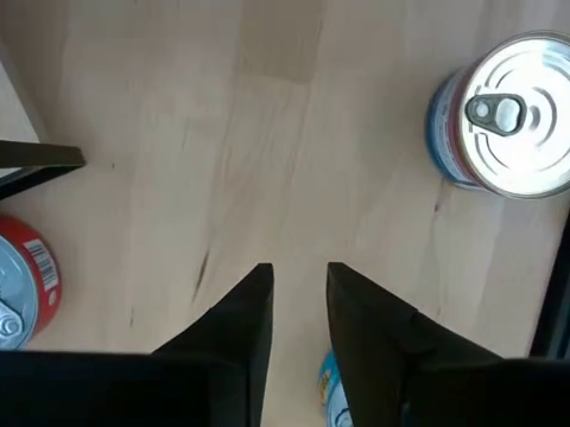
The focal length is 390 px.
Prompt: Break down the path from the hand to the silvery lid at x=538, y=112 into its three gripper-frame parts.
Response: Right 13.0 cm / up 4.0 cm / forward 10.3 cm.

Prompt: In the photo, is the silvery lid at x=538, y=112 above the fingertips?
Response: Yes.

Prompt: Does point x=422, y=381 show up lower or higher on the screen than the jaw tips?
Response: Lower.

